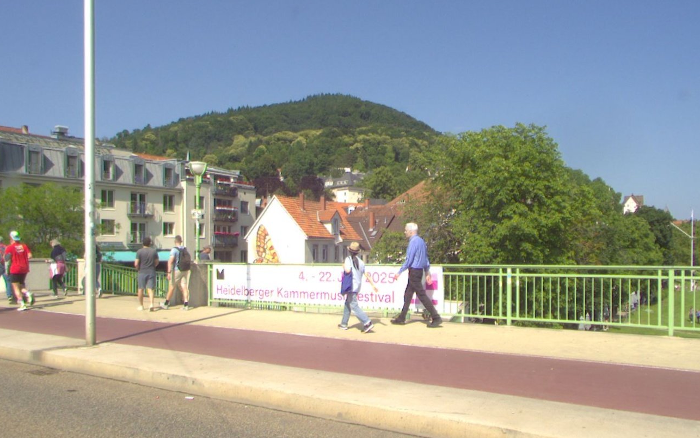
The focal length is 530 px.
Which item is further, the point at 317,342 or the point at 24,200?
the point at 24,200

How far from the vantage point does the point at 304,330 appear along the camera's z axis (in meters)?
9.12

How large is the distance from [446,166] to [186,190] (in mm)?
29187

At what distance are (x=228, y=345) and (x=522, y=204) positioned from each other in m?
24.8

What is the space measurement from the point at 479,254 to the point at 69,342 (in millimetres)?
23582

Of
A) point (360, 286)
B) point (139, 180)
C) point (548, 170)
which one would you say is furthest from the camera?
point (139, 180)

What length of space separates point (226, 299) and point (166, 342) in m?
7.11

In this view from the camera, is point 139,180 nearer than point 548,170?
No

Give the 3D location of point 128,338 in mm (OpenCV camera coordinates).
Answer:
(-3568, 1850, 8460)

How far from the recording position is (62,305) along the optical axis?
13.3m

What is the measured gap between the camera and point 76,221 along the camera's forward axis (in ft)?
138

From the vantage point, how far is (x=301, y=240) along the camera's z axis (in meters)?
50.4

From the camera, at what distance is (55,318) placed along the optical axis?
10842mm

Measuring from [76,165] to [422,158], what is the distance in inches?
1250

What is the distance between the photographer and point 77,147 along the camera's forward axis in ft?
172

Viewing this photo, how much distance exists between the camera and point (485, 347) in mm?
7469

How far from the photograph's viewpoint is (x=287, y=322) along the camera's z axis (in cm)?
1025

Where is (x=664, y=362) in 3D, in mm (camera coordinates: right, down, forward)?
(3814, 1668, 6433)

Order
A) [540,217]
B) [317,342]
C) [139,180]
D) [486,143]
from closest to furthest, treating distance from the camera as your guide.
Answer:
[317,342], [540,217], [486,143], [139,180]

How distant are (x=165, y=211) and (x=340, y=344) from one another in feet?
164

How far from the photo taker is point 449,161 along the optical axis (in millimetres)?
33975

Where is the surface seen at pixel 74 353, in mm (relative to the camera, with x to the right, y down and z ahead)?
(-3804, 1793, 7257)

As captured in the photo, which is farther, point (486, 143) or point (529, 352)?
point (486, 143)
